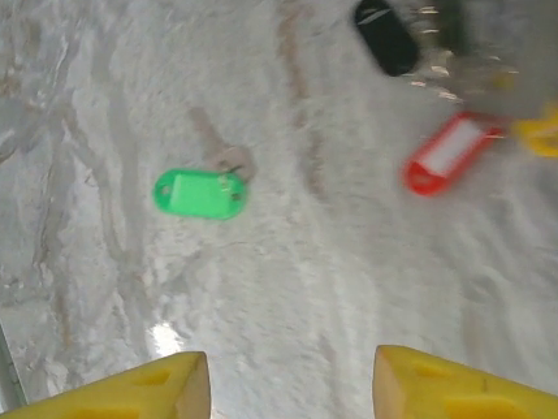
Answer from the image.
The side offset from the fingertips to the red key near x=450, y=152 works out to 7 centimeters to the right.
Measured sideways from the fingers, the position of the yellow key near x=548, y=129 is 11 centimeters to the right.
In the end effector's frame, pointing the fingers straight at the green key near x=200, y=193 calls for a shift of 4 centimeters to the left and 4 centimeters down.
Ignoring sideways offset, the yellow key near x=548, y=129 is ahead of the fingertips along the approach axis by 13 centimeters.
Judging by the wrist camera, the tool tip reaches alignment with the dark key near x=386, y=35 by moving up.
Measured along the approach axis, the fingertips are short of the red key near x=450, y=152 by 12 centimeters.
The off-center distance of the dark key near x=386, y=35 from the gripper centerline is 5 centimeters to the right.
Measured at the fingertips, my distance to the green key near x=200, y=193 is 16 centimeters.
